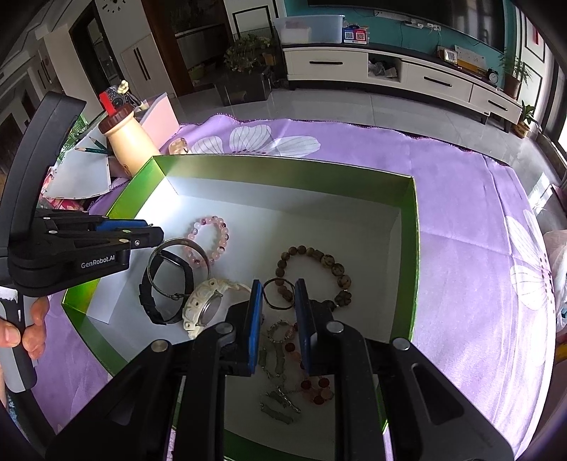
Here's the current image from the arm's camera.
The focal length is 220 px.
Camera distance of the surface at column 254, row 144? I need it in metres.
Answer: about 0.324 m
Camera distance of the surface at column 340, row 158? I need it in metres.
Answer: about 0.273 m
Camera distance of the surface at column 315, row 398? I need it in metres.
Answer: about 0.124 m
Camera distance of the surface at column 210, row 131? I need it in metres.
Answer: about 0.370 m
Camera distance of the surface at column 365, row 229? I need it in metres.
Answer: about 0.202 m
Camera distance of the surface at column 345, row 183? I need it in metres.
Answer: about 0.170 m
